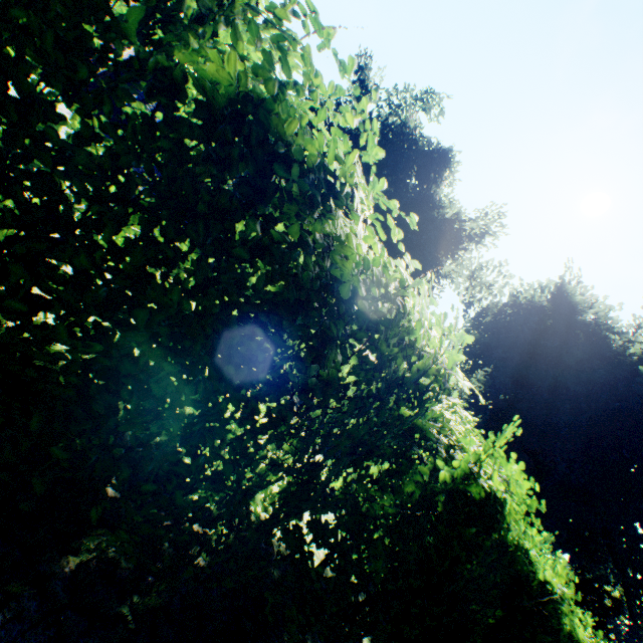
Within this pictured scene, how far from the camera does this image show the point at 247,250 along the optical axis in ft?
3.59

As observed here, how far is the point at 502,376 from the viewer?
20266 millimetres

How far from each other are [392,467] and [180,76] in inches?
94.3

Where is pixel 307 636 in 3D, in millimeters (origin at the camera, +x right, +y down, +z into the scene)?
(-112, 2612, 2666)

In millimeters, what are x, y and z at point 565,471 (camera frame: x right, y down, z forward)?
(14576, 8986, 19234)

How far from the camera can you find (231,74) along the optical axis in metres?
1.10

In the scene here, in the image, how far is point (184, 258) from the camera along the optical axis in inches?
82.7

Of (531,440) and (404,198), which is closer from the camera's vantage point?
(531,440)

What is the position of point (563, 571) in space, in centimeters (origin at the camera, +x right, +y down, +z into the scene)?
(263, 271, 350)

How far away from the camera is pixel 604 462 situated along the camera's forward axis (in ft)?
61.7

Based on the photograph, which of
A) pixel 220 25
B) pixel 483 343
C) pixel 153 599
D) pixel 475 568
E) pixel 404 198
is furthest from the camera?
pixel 404 198

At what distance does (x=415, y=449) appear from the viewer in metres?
2.36

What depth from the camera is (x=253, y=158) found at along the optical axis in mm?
1247

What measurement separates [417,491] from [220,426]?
156 cm

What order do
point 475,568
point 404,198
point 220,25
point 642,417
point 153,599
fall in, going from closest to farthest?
point 220,25, point 153,599, point 475,568, point 642,417, point 404,198

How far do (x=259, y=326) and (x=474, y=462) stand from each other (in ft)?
6.11

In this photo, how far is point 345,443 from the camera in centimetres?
171

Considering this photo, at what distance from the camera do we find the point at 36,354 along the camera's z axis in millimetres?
942

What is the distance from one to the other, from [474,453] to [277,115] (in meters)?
2.22

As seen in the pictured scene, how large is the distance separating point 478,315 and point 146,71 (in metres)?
23.4

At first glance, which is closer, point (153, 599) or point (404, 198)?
point (153, 599)

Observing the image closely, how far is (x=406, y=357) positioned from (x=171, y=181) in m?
1.96

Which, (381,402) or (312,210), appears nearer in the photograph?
(312,210)
